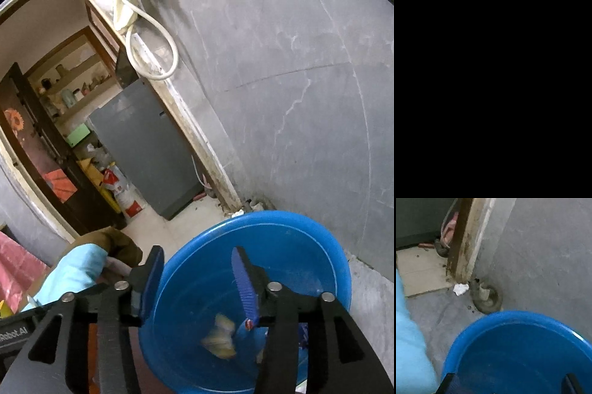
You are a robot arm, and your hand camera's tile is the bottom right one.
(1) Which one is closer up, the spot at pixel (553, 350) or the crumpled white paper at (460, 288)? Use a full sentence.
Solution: In this photo, of the spot at pixel (553, 350) and the crumpled white paper at (460, 288), the one closer to the camera is the spot at pixel (553, 350).
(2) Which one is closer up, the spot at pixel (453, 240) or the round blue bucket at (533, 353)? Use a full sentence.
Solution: In this photo, of the spot at pixel (453, 240) and the round blue bucket at (533, 353), the one closer to the camera is the round blue bucket at (533, 353).
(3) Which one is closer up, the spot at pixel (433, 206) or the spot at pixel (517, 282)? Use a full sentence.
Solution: In this photo, of the spot at pixel (433, 206) and the spot at pixel (517, 282), the one closer to the camera is the spot at pixel (517, 282).
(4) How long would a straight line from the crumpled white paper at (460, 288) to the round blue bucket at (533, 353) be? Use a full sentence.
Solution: The estimated distance from the round blue bucket at (533, 353) to the crumpled white paper at (460, 288) is 0.623 m.
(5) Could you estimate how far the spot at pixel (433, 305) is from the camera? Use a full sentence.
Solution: In camera coordinates, the spot at pixel (433, 305) has a depth of 0.832 m.
